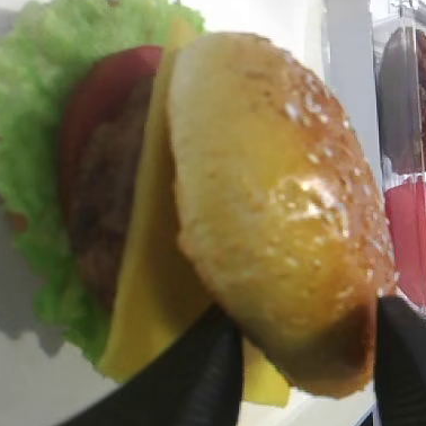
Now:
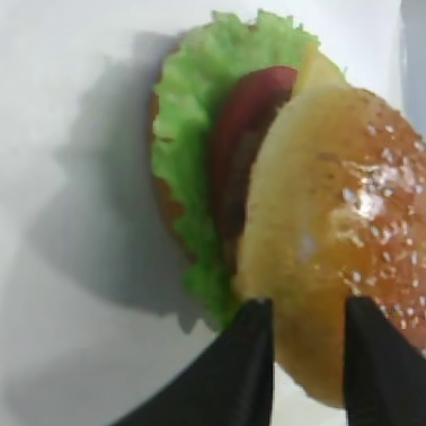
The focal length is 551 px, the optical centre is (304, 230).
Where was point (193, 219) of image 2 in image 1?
[36, 230]
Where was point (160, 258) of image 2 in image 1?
[11, 275]
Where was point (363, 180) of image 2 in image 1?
moved
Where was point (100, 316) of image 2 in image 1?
out of view
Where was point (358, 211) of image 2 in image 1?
moved
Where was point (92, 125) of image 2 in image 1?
out of view
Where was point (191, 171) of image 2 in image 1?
[30, 173]
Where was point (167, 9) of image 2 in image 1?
out of view
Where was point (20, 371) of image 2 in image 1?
out of view
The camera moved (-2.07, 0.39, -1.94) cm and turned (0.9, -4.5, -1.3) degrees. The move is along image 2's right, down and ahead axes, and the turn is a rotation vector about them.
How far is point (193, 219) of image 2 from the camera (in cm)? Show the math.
Match in image 1: (36, 230)
Lens distortion: small
Without the rotation = (36, 230) rotated by (-0.9, 4.5, 1.3) degrees = (88, 233)
Disparity in x = 88 - 193 = -105 px
Pixels from centre = 88 - 304 = -216 px
Depth = (focal length × move right - pixels from centre × move ahead) / disparity = (551 × (-2.07) - (-216) × (-1.94)) / (-105) = (-1140.57 - 419.04) / (-105) = -1559.61 / (-105) = 14.9 cm
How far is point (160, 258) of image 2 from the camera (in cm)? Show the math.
Match in image 1: (11, 275)
Lens distortion: small
Without the rotation = (11, 275) rotated by (-0.9, 4.5, 1.3) degrees = (63, 276)
Disparity in x = 63 - 160 = -97 px
Pixels from centre = 63 - 304 = -241 px
Depth = (focal length × move right - pixels from centre × move ahead) / disparity = (551 × (-2.07) - (-241) × (-1.94)) / (-97) = (-1140.57 - 467.54) / (-97) = -1608.11 / (-97) = 16.6 cm
